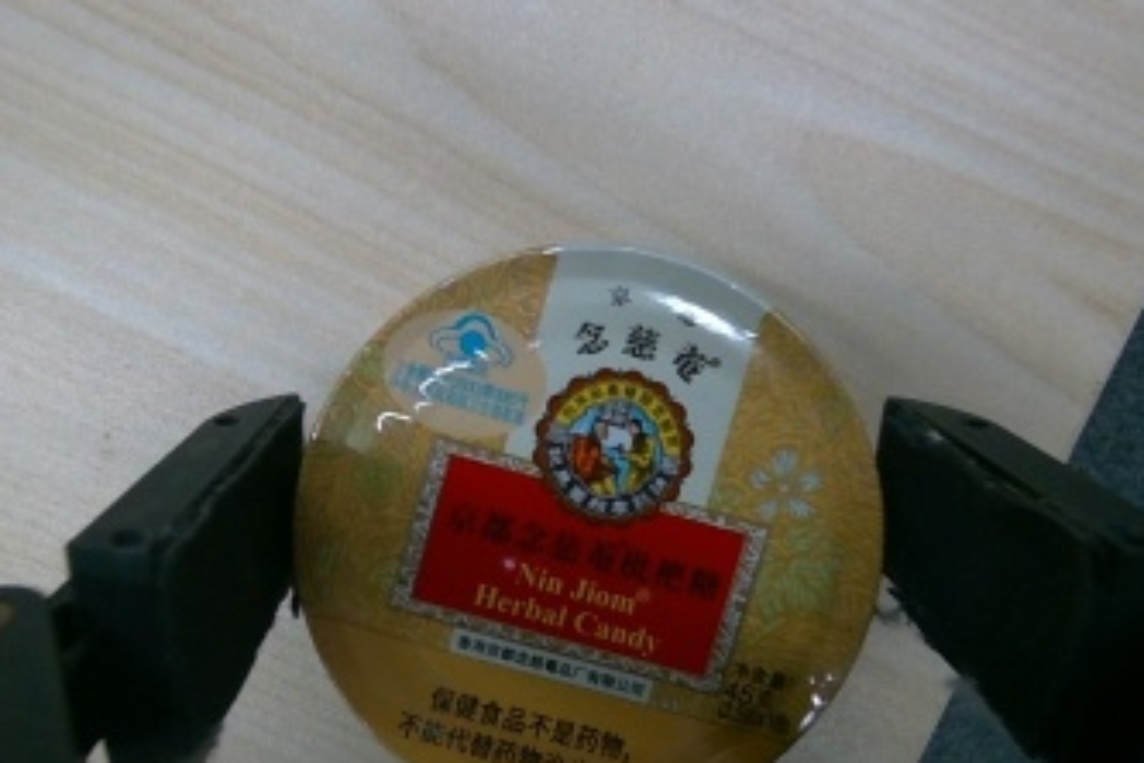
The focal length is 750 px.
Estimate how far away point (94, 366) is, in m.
0.111
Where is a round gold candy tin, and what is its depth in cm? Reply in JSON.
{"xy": [589, 489], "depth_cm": 8.7}
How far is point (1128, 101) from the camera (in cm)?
10.8
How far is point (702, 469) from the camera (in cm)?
8.7
